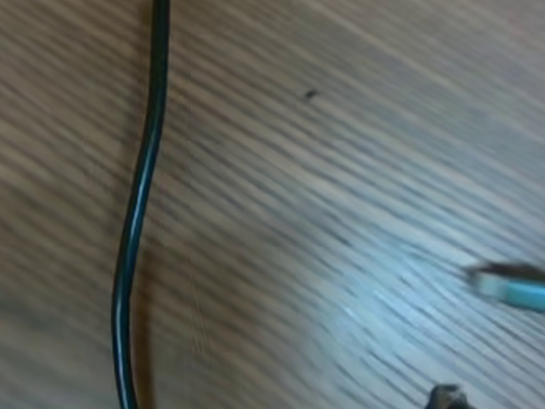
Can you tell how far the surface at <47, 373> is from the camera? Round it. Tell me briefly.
Close to 16 cm.
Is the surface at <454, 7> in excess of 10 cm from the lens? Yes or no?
Yes
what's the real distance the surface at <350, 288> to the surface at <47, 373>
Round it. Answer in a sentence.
It's about 10 cm.
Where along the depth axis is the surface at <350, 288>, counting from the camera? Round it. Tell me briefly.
Somewhere near 17 cm.
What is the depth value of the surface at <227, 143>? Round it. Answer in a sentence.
The camera is 17 cm from the surface at <227, 143>.
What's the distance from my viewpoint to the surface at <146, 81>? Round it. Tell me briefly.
Close to 16 cm.
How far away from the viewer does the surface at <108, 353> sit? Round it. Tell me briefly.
Somewhere near 16 cm.
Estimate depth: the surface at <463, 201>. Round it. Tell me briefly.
Approximately 17 cm.
